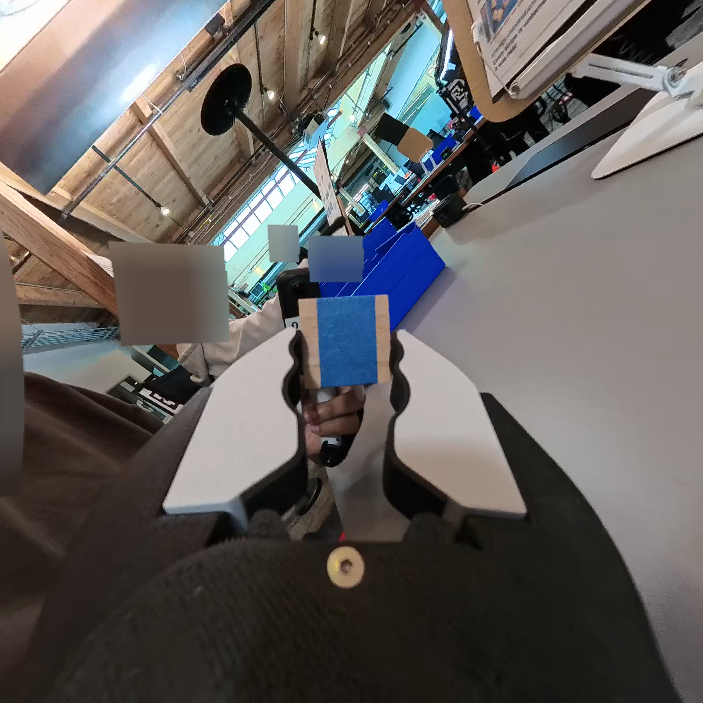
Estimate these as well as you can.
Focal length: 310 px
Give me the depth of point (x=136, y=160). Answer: 3.8 metres
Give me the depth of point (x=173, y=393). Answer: 1.2 metres
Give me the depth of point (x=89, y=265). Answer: 1.7 metres
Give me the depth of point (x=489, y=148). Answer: 1.9 metres
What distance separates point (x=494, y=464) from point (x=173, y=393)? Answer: 1.3 metres
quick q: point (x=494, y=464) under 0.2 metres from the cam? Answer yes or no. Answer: yes
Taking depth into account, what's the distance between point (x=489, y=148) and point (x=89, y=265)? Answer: 2.4 metres
